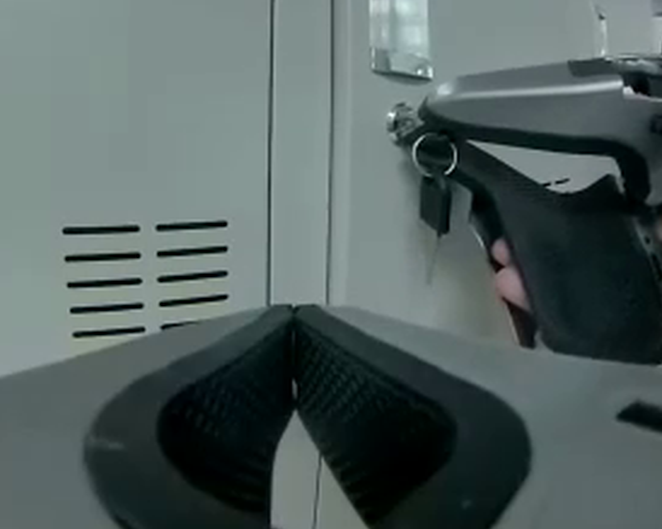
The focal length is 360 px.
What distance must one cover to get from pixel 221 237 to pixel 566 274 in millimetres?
135

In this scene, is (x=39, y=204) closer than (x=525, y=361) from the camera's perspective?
No

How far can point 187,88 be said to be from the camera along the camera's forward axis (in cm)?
12.0

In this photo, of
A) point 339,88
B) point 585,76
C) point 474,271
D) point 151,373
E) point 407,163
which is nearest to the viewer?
point 151,373

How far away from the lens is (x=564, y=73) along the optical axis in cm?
11.1

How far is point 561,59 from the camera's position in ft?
0.803

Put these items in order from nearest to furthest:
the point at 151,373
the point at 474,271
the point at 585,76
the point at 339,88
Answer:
1. the point at 151,373
2. the point at 585,76
3. the point at 339,88
4. the point at 474,271

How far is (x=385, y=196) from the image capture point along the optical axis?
0.181 metres

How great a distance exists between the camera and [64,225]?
116 millimetres

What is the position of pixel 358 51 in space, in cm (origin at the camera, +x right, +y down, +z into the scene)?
(1.5, -9.8, 15.1)

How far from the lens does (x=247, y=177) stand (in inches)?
5.72

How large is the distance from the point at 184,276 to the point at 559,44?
0.320m

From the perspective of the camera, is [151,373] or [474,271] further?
[474,271]

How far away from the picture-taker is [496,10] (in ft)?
0.623

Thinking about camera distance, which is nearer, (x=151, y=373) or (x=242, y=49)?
(x=151, y=373)

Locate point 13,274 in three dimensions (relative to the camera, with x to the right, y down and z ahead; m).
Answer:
(-0.116, 0.013, 0.112)

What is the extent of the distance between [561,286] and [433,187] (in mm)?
69

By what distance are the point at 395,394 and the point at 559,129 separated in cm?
10.2

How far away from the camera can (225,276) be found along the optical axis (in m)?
0.156

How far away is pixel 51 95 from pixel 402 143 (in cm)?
15.4

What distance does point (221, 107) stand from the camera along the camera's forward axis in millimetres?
129

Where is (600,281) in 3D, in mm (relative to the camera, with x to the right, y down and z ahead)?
(101, 13, 130)
